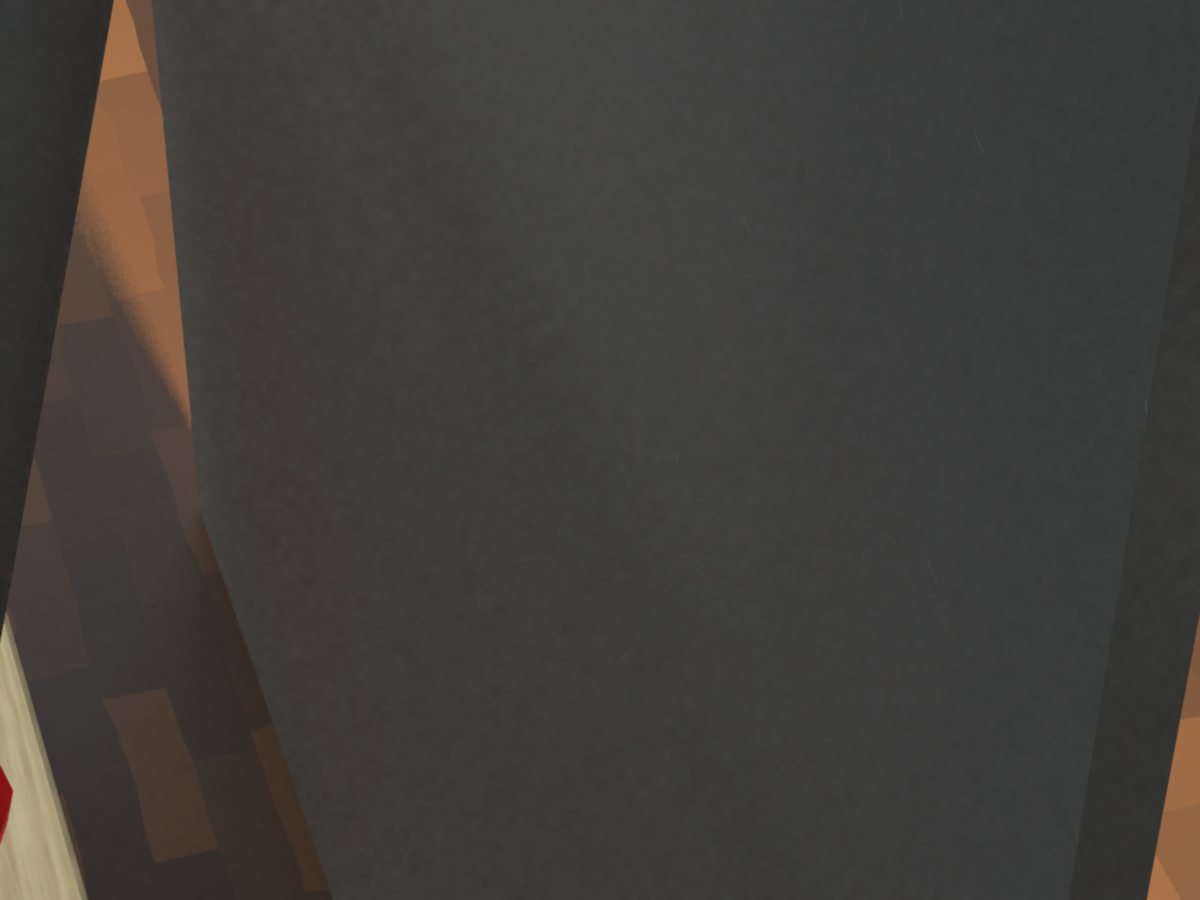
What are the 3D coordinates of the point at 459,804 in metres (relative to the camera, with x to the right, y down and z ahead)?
(-0.060, 0.151, 1.555)

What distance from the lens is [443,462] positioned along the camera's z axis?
56.11 inches

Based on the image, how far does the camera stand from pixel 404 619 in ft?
5.22

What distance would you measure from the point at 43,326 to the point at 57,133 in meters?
0.06

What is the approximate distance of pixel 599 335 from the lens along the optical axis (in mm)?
1132

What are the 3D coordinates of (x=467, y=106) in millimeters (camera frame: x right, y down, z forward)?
(-45, -117, 1246)

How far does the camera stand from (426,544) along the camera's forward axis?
1.50 meters

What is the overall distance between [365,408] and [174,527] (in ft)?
2.17

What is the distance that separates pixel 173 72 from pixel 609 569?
812mm

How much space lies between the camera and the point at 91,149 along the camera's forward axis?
2.47m

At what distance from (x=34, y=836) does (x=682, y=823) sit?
8.10 inches

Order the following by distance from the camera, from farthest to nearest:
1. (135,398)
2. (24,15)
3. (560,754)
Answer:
1. (135,398)
2. (560,754)
3. (24,15)

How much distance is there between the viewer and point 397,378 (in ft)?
4.87

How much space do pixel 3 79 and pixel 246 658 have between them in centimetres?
148.9

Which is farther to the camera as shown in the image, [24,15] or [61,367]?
[61,367]

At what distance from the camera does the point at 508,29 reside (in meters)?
1.16

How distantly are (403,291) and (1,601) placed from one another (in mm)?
649

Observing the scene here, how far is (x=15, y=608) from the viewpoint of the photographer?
7.099ft

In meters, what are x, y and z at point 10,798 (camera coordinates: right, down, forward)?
(-0.144, 0.085, 0.890)

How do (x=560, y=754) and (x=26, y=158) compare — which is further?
(x=560, y=754)

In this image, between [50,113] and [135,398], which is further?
[135,398]

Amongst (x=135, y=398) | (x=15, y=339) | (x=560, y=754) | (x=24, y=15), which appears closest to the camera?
(x=24, y=15)

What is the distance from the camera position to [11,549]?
2.560ft
